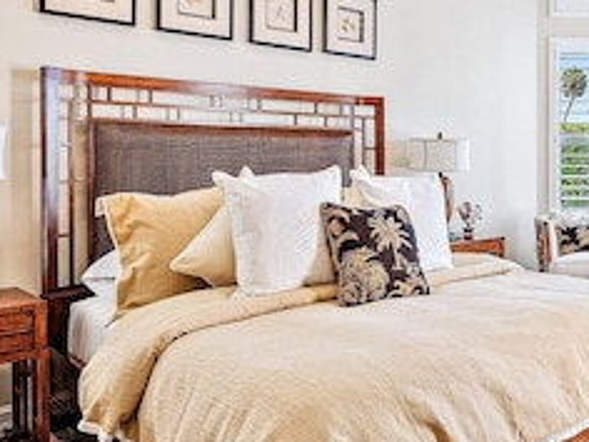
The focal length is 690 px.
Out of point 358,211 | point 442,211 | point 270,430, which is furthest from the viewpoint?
point 442,211

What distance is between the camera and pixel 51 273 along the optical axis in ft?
11.4

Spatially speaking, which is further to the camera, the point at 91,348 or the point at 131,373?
the point at 91,348

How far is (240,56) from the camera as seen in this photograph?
4.04 meters

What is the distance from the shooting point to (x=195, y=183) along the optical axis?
149 inches

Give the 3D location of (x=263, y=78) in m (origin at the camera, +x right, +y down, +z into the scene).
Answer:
(-0.15, -0.84, 4.14)

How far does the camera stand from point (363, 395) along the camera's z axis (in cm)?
188

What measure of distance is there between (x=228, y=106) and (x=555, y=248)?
110 inches

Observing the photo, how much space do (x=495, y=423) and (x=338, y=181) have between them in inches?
62.8

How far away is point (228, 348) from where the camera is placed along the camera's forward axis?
2.25 meters

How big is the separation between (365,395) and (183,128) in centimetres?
222

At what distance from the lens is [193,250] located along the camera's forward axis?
9.83ft

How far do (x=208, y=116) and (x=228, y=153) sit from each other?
9.8 inches

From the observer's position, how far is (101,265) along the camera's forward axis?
3368 mm

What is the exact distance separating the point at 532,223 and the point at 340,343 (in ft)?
13.1

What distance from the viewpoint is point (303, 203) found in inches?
118

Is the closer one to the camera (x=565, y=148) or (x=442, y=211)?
(x=442, y=211)

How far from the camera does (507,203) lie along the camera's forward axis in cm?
554

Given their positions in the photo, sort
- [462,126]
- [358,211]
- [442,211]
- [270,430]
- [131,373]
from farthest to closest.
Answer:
1. [462,126]
2. [442,211]
3. [358,211]
4. [131,373]
5. [270,430]

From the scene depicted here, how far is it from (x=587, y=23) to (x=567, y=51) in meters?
0.29

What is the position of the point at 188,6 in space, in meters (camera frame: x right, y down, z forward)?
(-0.52, -1.15, 3.82)

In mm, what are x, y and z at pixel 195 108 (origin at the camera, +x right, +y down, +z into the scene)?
(-482, -612, 3879)

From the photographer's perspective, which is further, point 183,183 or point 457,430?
point 183,183
